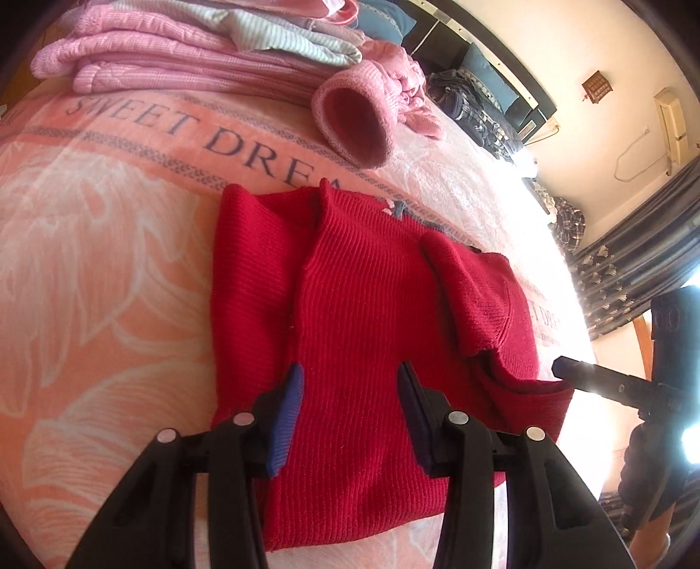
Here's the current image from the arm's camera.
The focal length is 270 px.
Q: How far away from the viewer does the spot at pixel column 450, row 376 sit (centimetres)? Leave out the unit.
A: 20.0
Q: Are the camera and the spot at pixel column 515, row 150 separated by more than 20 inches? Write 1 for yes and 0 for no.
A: 1
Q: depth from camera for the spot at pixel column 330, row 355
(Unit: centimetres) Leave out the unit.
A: 16.3
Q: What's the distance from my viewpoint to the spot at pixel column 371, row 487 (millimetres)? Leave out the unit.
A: 135
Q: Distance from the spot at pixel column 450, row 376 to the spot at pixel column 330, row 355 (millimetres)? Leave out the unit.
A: 104
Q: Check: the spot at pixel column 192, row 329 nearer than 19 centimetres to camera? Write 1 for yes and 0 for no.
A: 1
